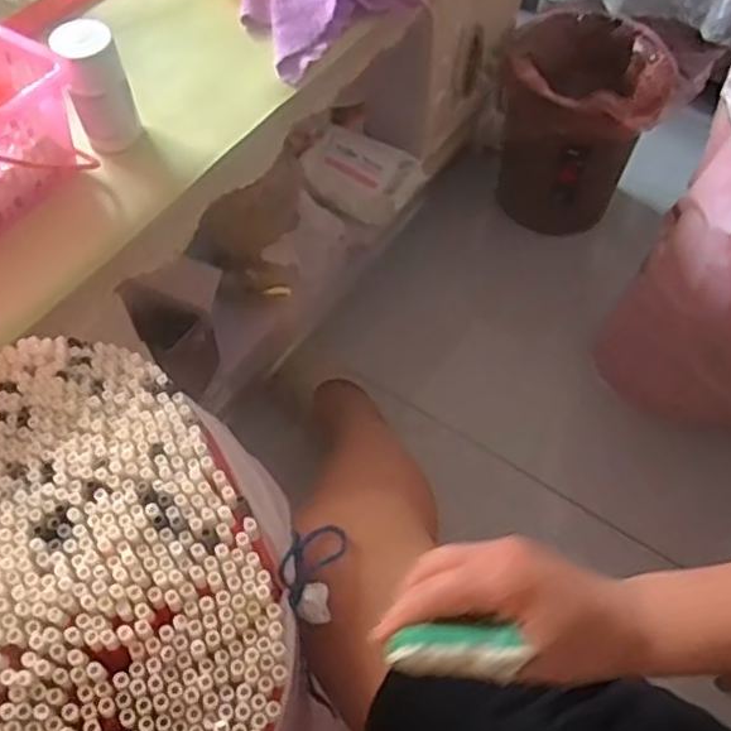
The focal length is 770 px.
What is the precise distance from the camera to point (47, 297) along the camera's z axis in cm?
61.1

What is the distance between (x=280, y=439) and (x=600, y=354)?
48.4 centimetres

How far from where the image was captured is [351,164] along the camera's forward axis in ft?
3.565

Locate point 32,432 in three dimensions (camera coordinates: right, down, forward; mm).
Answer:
(-212, 43, 488)

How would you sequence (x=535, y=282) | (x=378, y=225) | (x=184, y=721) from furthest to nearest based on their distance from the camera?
(x=535, y=282) > (x=378, y=225) > (x=184, y=721)

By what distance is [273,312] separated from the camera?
40.83 inches

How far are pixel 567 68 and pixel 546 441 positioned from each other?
2.312 feet

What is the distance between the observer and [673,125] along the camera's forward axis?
1.311 metres

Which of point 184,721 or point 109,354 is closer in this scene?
point 184,721

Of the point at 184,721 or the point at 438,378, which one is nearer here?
the point at 184,721

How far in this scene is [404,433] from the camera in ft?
3.501

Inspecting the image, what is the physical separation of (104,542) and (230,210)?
0.626m

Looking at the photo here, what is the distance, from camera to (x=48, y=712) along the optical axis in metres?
0.395

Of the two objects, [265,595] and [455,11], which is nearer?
[265,595]

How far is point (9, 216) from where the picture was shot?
617mm

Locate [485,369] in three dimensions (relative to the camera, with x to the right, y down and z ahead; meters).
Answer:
(0.236, 0.008, 1.507)

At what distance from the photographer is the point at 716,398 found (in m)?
0.994

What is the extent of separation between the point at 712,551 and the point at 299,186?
92.4 cm

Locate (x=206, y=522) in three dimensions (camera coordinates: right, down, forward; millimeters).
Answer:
(-93, 92, 449)

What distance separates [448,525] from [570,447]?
0.553m

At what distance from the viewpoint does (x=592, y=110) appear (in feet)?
3.389

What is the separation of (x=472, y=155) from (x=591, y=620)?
1.088 meters

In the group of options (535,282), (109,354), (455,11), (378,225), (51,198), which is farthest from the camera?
(535,282)
